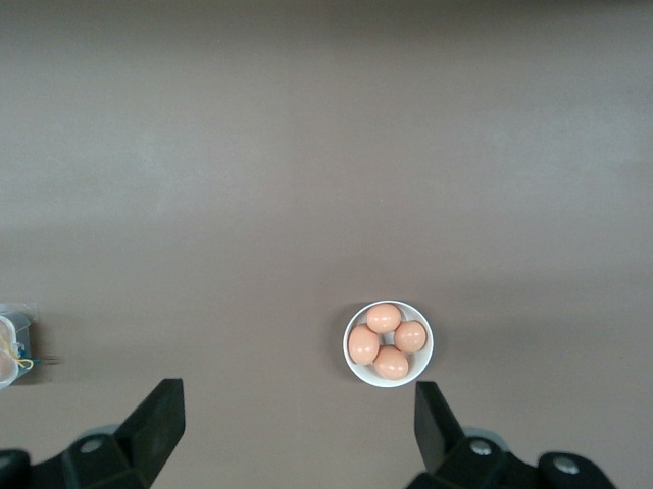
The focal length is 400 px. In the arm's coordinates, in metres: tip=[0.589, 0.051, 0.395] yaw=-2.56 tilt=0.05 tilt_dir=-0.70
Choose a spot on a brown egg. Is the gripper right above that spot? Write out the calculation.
Brown egg: pixel (391, 364)
Spot straight below the gripper: (323, 270)
Gap right in the image ≈ 0.089 m
Gap up in the image ≈ -0.118 m
Image right, in the arm's axes = (cos(yaw), sin(yaw)) = (cos(-2.56), sin(-2.56)) = (-0.836, -0.549)
Image up, in the arm's axes = (-sin(yaw), cos(yaw)) = (0.549, -0.836)
Move = gap right · image right + gap up · image up = 0.089 · (-0.836, -0.549) + (-0.118) · (0.549, -0.836) = (-0.139, 0.050) m
New position = tip + move = (0.589, 0.051) + (-0.139, 0.050) = (0.450, 0.101) m
Length of the move = √((-0.139)² + 0.050²) = 0.148 m
Lined up (within 0.02 m)? 0.148 ≥ 0.02, so no
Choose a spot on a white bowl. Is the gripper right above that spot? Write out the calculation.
White bowl: pixel (418, 361)
Spot straight below the gripper: (323, 270)
Gap right in the image ≈ 0.129 m
Gap up in the image ≈ -0.122 m
Image right, in the arm's axes = (cos(yaw), sin(yaw)) = (cos(-2.56), sin(-2.56)) = (-0.836, -0.549)
Image up, in the arm's axes = (-sin(yaw), cos(yaw)) = (0.549, -0.836)
Move = gap right · image right + gap up · image up = 0.129 · (-0.836, -0.549) + (-0.122) · (0.549, -0.836) = (-0.175, 0.031) m
New position = tip + move = (0.589, 0.051) + (-0.175, 0.031) = (0.414, 0.082) m
Length of the move = √((-0.175)² + 0.031²) = 0.178 m
Lined up (within 0.02 m)? 0.178 ≥ 0.02, so no
